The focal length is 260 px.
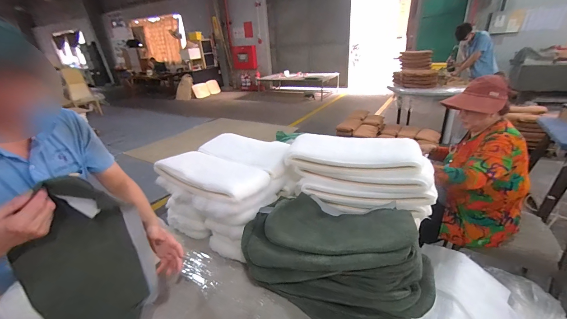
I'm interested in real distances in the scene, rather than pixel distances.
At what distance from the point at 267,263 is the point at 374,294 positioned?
0.948 ft

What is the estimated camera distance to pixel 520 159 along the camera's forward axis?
1.214m

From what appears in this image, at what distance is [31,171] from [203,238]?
59.5 cm

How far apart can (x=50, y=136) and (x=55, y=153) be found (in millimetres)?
50

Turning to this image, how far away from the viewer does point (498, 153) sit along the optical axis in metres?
1.180

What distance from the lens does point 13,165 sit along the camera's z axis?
65.1cm

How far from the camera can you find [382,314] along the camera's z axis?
648mm

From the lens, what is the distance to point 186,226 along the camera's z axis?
106.0cm

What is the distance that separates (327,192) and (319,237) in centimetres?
23.1

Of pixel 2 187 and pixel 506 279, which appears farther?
pixel 506 279

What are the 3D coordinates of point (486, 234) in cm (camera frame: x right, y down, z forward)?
(104.8, 38.8, 133.2)

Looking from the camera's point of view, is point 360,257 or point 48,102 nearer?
point 360,257

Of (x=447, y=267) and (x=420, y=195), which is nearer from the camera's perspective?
(x=420, y=195)

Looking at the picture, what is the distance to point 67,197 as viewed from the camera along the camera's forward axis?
0.549m

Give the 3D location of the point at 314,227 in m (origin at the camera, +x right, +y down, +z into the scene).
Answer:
(0.095, 0.210, 0.791)

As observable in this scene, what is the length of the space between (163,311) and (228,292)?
0.668 ft

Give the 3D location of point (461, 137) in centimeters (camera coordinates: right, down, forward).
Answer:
(100.9, -12.4, 146.2)

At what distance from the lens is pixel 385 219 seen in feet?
2.528

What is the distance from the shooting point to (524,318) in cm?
110.7

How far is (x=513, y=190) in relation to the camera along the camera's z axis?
4.107ft

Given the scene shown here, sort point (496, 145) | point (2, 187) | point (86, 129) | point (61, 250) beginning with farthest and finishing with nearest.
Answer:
1. point (496, 145)
2. point (86, 129)
3. point (2, 187)
4. point (61, 250)

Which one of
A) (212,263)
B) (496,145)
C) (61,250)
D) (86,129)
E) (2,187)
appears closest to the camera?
(61,250)

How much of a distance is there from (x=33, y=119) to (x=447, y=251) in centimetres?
188.9
